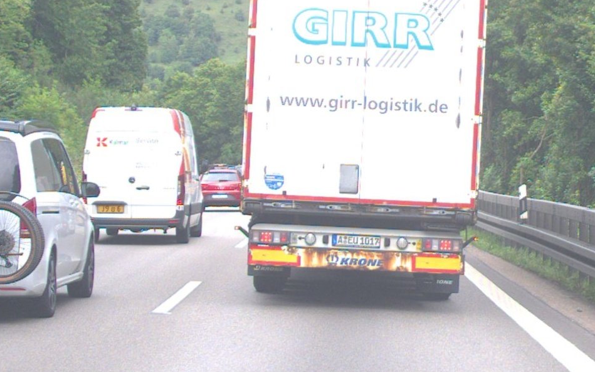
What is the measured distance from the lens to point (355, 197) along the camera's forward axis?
22.4m

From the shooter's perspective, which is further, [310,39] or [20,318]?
[310,39]

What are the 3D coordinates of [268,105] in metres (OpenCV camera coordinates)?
(-0.30, -0.84, 22.42)

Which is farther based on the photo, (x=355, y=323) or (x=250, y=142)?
(x=250, y=142)

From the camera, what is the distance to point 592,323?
22.4 metres

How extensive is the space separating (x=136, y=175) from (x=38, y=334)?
20.3 meters

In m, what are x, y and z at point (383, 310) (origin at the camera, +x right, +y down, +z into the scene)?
(0.92, 1.32, 22.85)

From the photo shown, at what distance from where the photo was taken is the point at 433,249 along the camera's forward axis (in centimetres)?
2264

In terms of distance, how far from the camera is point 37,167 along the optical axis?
1928 centimetres

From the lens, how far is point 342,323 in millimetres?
20891

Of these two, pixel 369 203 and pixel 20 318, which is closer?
pixel 20 318

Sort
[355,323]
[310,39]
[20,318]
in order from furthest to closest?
[310,39], [355,323], [20,318]

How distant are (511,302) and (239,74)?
5.47 m

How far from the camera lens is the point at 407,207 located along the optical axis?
2227 cm

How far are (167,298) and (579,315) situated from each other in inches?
181

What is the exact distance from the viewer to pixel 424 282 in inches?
950

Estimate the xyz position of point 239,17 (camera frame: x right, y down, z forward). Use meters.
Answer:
(-0.60, -1.73, 22.31)

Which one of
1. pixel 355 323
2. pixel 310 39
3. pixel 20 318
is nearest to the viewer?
pixel 20 318

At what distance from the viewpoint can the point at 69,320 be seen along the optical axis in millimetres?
20594

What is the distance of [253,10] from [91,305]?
3.52 m

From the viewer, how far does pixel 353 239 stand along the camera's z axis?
2270 centimetres

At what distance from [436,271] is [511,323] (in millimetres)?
1064

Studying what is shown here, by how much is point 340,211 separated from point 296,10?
2.11 metres
